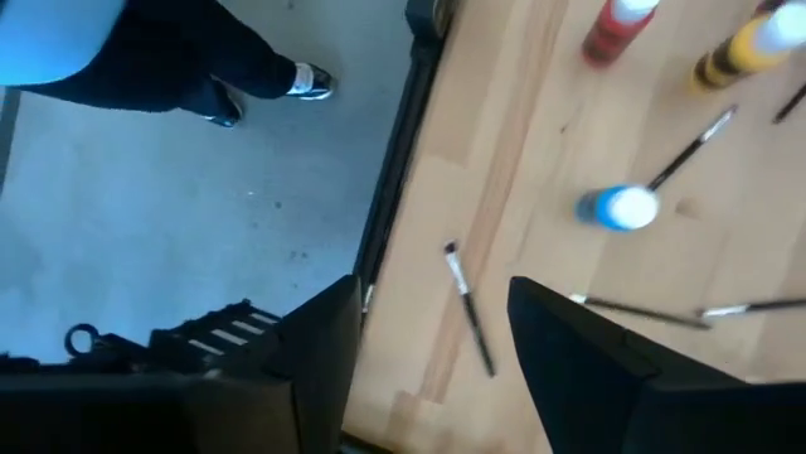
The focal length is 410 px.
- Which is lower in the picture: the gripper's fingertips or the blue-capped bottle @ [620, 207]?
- In the picture, the gripper's fingertips appear lower than the blue-capped bottle @ [620, 207].
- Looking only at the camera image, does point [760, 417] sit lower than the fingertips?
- Yes.
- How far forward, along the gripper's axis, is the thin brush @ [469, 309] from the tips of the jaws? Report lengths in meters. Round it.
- Close to 0.24 m.
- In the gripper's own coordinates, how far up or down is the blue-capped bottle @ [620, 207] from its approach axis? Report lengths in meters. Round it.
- Go 0.03 m down.
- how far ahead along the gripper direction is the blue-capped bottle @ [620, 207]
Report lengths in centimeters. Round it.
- Approximately 16 cm.
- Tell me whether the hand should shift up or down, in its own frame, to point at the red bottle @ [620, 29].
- For pointing at the red bottle @ [620, 29], the required vertical shift in the gripper's own frame is up.
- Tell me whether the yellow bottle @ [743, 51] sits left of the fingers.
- no
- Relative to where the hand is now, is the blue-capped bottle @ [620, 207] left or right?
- Right for the blue-capped bottle @ [620, 207].
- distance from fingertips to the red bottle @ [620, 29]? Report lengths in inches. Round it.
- 11 in from the fingertips.
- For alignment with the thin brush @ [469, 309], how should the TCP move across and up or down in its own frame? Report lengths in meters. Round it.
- The gripper should go 0.05 m right and 0.16 m down.
